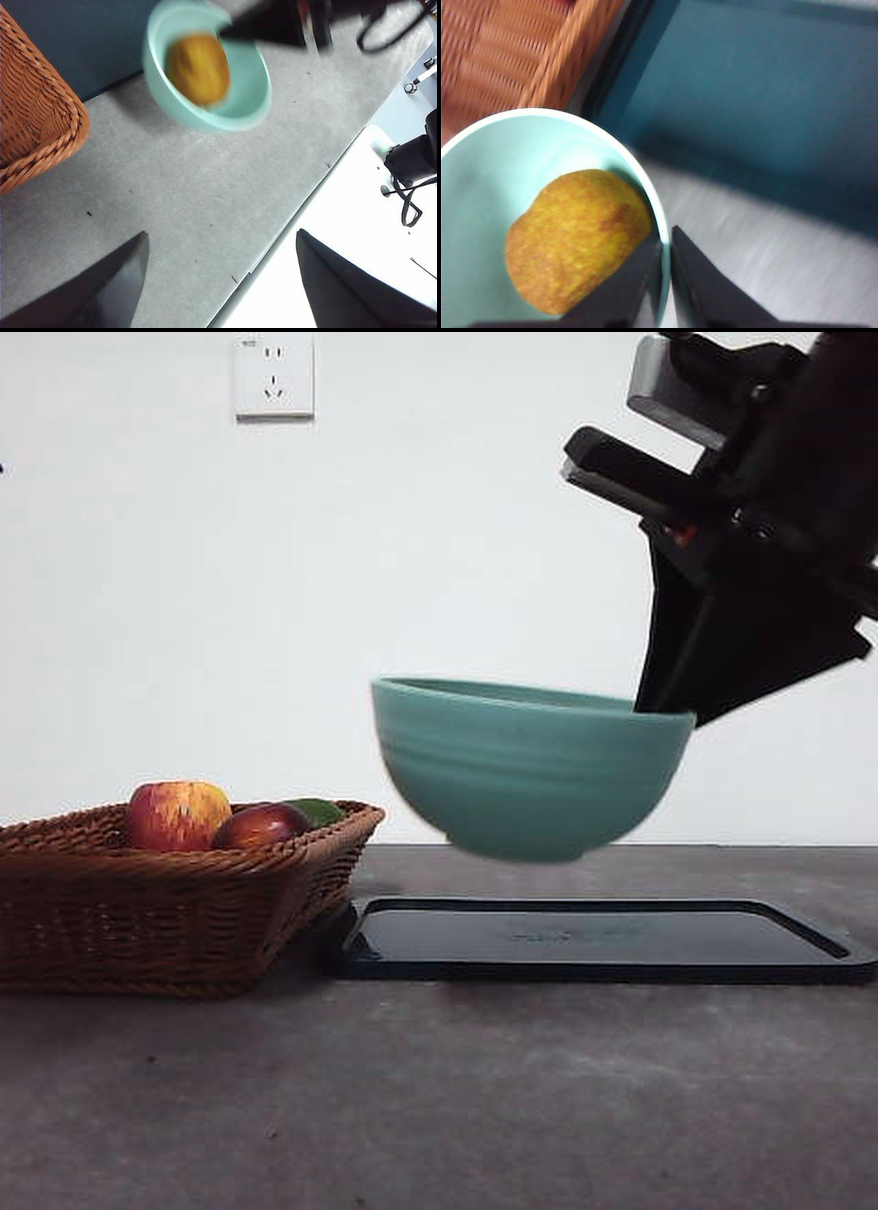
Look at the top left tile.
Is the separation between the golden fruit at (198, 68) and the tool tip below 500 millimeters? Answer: Yes.
